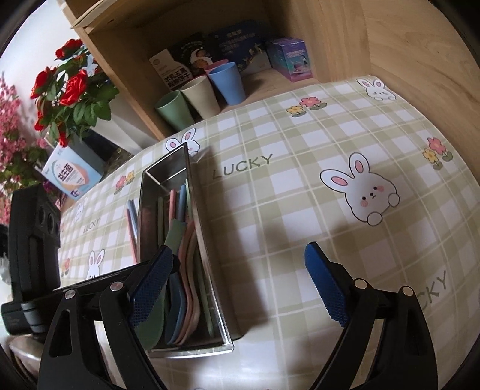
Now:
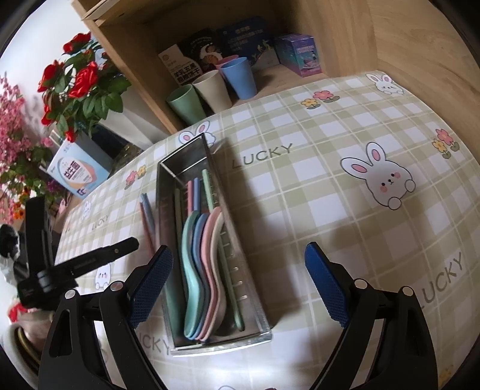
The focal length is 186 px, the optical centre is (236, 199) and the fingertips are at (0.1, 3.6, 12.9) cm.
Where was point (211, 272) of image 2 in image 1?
[187, 281]
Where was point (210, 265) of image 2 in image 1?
[186, 274]
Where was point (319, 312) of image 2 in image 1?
[285, 327]
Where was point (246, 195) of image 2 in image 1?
[224, 206]
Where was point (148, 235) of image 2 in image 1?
[134, 241]
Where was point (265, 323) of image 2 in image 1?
[227, 334]
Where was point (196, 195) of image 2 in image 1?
[180, 204]
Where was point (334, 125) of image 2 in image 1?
[317, 135]
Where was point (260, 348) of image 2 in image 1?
[229, 356]
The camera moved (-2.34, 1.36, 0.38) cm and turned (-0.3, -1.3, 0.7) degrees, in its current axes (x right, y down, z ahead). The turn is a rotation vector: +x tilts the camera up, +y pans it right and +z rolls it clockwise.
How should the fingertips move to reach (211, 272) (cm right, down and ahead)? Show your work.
Same point in image 1: (187, 281)
Lens distortion: too large to triangulate
Depth: about 16.6 cm
Right of the camera: about -2.4 cm
Down from the camera: about 7.0 cm
Offset = (right, down, depth) - fingertips = (-2.4, 7.0, 16.6) - (0.1, 3.6, 12.9) = (-2.5, 3.4, 3.7) cm
Between the fingers? no
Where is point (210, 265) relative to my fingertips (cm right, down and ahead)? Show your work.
Same point in image 1: (186, 274)
Lens distortion: too large to triangulate
Depth: about 17.2 cm
Right of the camera: about -2.6 cm
Down from the camera: about 6.4 cm
Offset = (right, down, depth) - fingertips = (-2.6, 6.4, 17.2) - (0.1, 3.6, 12.9) = (-2.7, 2.8, 4.3) cm
Between the fingers? no
